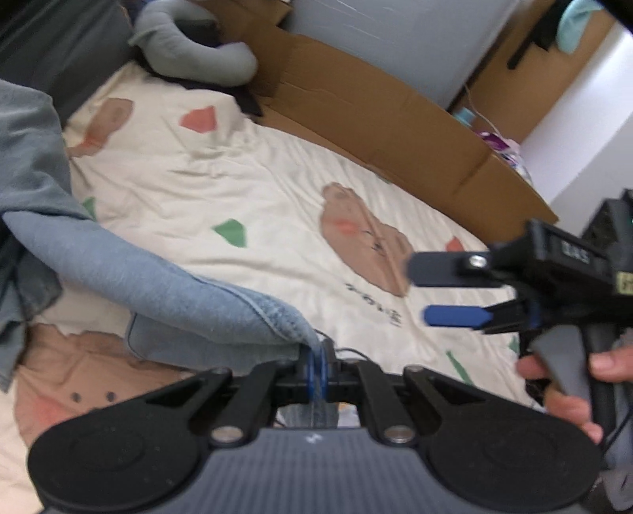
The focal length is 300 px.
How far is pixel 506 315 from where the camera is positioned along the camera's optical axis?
0.176m

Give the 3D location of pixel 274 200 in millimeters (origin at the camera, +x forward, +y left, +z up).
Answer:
(456, 72, 116)

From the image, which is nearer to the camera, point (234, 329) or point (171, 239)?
point (234, 329)

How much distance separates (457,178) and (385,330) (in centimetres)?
40.7

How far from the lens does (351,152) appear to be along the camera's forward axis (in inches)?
26.52

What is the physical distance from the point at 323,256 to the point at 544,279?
13.55 inches

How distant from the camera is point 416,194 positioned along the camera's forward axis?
66.1 cm

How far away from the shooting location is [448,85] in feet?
1.675

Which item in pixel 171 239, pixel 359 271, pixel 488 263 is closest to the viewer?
pixel 488 263

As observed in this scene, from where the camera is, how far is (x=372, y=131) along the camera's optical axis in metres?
0.615

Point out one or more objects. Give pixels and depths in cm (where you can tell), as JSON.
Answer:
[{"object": "bedspread", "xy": [245, 178], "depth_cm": 45.7}, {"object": "grey curved pillow", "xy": [191, 62], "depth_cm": 40.9}, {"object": "blue-grey garment", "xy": [166, 293]}]

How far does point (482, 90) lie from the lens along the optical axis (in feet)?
2.106

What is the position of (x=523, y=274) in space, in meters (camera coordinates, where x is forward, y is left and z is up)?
(0.116, -0.100, -0.001)

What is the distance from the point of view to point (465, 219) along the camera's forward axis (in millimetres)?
632

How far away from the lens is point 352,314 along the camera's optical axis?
40.3cm

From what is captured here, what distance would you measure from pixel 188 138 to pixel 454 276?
1.560 feet

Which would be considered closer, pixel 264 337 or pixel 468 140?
pixel 264 337

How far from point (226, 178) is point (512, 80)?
84.4 cm
